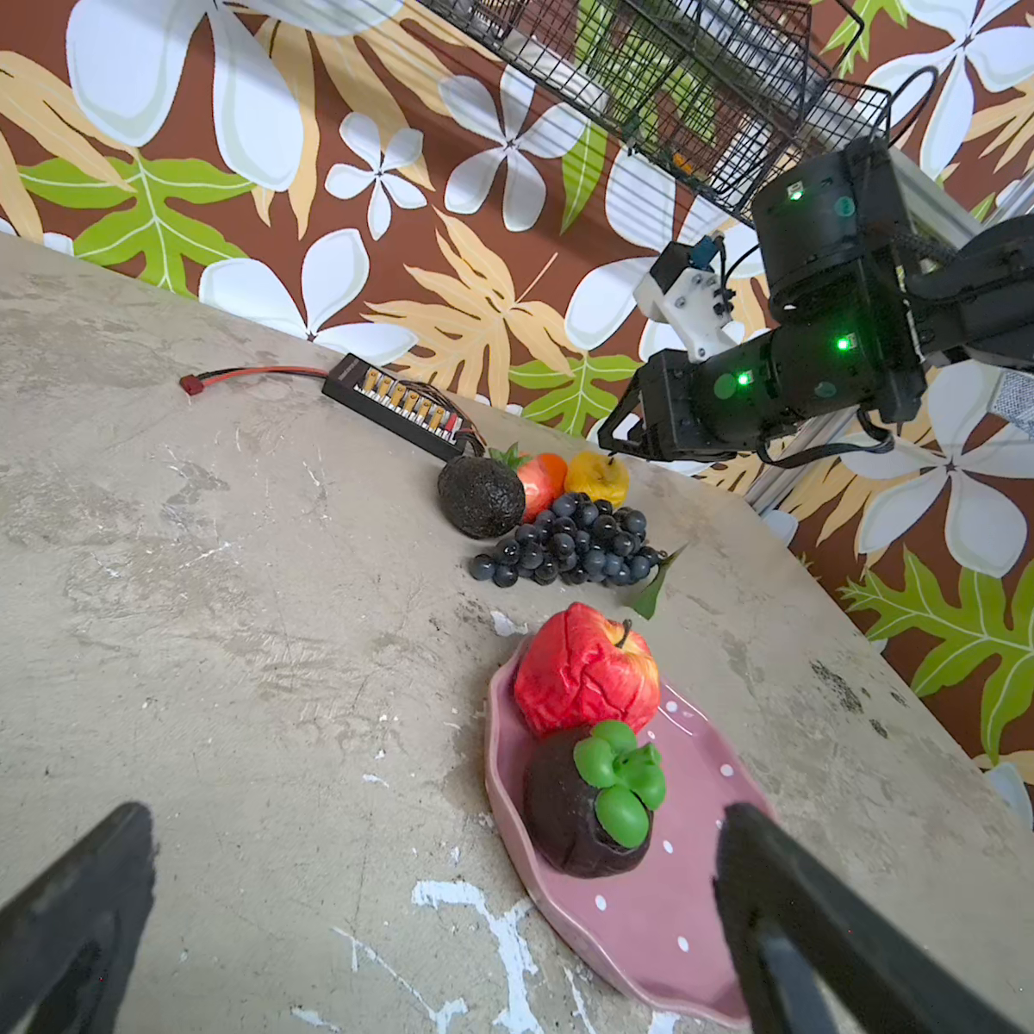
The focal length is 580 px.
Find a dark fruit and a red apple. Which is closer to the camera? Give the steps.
Dark fruit: at (482, 493), depth ~ 42.8 cm
Red apple: at (586, 680), depth ~ 29.5 cm
Compare the depths: 29.5 < 42.8
Closer to the camera: red apple
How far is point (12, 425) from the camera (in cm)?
33.3
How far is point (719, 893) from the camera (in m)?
0.10
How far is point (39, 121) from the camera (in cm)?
47.3
